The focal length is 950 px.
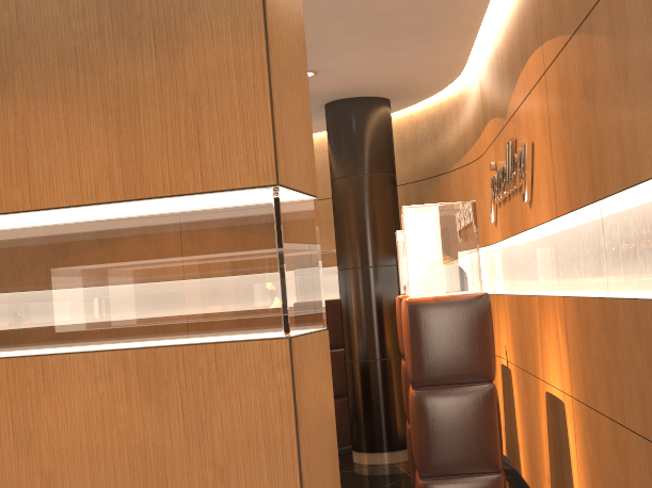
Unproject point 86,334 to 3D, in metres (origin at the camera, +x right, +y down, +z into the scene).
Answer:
(-0.66, 0.25, 2.64)

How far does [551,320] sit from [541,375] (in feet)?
1.97

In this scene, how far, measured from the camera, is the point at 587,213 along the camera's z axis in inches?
161

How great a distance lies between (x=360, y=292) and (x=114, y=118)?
5.98m

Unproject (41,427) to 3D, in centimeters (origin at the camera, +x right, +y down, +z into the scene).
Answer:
(-79, 51, 266)

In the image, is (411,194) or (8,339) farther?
(411,194)

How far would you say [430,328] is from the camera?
5.05m

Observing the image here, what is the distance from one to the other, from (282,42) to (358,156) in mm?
5898

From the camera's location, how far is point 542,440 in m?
5.77

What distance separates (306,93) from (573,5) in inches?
67.7

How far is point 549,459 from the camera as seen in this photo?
18.3 ft

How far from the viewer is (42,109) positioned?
2.69 m

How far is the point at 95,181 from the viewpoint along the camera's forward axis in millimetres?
2643

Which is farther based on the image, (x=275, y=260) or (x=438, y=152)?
(x=438, y=152)

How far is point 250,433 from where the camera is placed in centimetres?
251

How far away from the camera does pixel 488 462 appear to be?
5.00 m

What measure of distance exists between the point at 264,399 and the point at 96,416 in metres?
0.48

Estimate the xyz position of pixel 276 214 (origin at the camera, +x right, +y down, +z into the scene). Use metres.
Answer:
(-0.13, -0.08, 2.52)

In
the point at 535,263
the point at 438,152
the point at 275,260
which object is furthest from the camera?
the point at 438,152

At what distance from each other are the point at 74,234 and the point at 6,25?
0.63m

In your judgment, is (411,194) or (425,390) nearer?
(425,390)

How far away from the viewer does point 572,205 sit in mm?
4375

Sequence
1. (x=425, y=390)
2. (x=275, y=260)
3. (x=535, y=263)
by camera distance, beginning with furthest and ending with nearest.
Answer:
(x=535, y=263) > (x=425, y=390) > (x=275, y=260)
